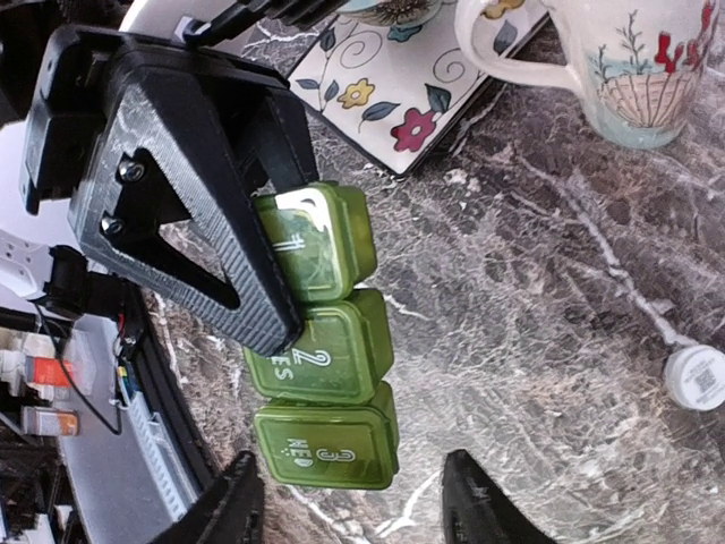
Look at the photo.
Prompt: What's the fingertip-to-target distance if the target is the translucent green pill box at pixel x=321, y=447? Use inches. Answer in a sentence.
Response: Right now, the translucent green pill box at pixel x=321, y=447 is 0.5 in from the gripper tips.

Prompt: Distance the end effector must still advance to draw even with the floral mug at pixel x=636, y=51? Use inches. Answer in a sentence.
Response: Projected onto the approach axis, the distance from the fingertips to the floral mug at pixel x=636, y=51 comes to 3.0 in.

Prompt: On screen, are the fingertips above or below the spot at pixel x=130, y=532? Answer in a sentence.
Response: In the photo, the fingertips are above the spot at pixel x=130, y=532.

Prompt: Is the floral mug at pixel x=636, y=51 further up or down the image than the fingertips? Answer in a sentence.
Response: In the image, the floral mug at pixel x=636, y=51 appears further up.

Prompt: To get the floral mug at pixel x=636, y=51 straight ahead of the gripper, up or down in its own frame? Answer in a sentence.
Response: For pointing at the floral mug at pixel x=636, y=51, the required vertical shift in the tool frame is up.

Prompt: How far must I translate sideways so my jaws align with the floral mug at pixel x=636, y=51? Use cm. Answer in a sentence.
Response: The off-center distance of the floral mug at pixel x=636, y=51 from the gripper centerline is 11.4 cm right.

